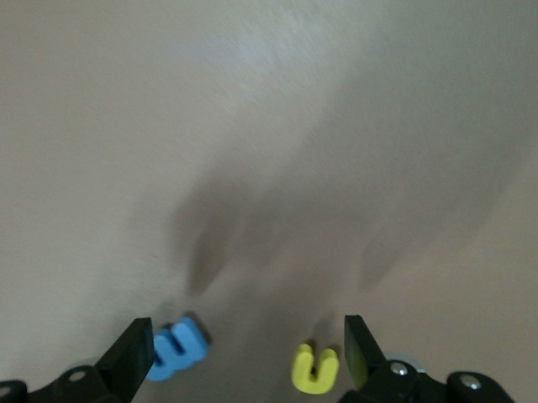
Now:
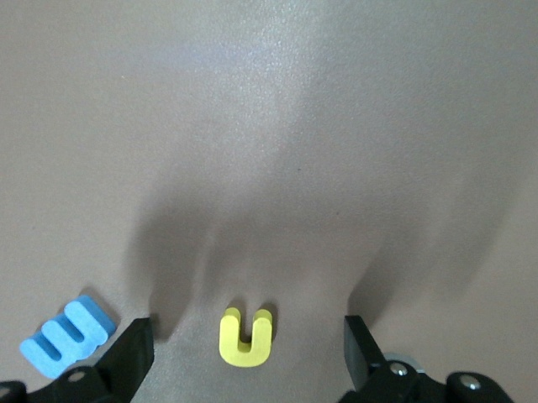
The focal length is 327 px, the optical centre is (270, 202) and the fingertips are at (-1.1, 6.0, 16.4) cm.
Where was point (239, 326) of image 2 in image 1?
[312, 361]
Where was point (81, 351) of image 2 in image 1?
[180, 363]
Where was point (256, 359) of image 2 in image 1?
[322, 388]
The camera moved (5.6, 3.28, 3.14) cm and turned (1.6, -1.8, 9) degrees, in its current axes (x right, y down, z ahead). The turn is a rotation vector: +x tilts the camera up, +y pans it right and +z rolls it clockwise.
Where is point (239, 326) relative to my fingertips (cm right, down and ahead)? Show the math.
In image 1: (312, 361)
Lens distortion: small
With the camera's turn undone = (312, 361) rotated by (-1.6, 1.8, -9) degrees = (349, 364)
Parallax in x = 349 - 239 = 110 px
Pixels from centre = 349 - 270 = 79 px
Depth = (focal length × move right - pixels from centre × move ahead) / parallax = (327 × 5.6 - 79 × 3.14) / 110 = (1831.2 - 248.06) / 110 = 1583.14 / 110 = 14.4 cm
Right of the camera = (x - centre x) × depth / focal length = (239 - 270) × 14.4 / 327 = -1.4 cm
Down from the camera = (y - centre y) × depth / focal length = (326 - 202) × 14.4 / 327 = 5.5 cm
Offset = (right, down, depth) - fingertips = (-1.4, 5.5, 14.4) - (-1.1, 6.0, 16.4) = (-0.3, -0.5, -2.0) cm
If I closed now, would that point be between the fingertips? yes
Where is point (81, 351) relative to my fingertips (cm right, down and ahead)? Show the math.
In image 1: (180, 363)
Lens distortion: small
With the camera's turn undone = (180, 363) rotated by (-1.6, 1.8, -9) degrees = (217, 385)
Parallax in x = 217 - 81 = 136 px
Pixels from centre = 217 - 270 = -53 px
Depth = (focal length × move right - pixels from centre × move ahead) / parallax = (327 × 5.6 - (-53) × 3.14) / 136 = (1831.2 - (-166.42)) / 136 = 1997.62 / 136 = 14.7 cm
Right of the camera ≈ -8.7 cm
Down from the camera ≈ 6.8 cm
Offset = (right, down, depth) - fingertips = (-8.7, 6.8, 14.7) - (-1.1, 6.0, 16.4) = (-7.6, 0.8, -1.7) cm
If I closed now, would that point be between the fingertips? no
